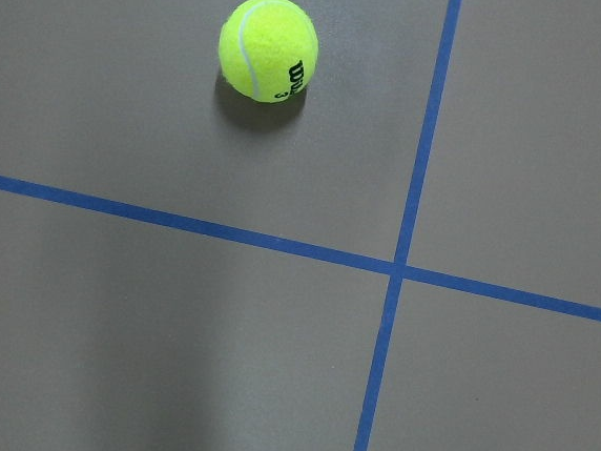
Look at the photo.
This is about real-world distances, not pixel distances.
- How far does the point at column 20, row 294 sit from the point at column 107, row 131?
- Around 134 mm.
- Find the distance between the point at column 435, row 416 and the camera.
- 371 mm, roughly.
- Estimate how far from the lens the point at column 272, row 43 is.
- Roughly 309 mm.
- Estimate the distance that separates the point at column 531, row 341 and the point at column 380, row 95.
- My estimate is 225 mm.
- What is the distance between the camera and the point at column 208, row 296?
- 359 mm or so.
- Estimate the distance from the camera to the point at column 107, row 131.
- 357 mm or so.
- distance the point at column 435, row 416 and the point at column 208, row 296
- Approximately 196 mm.
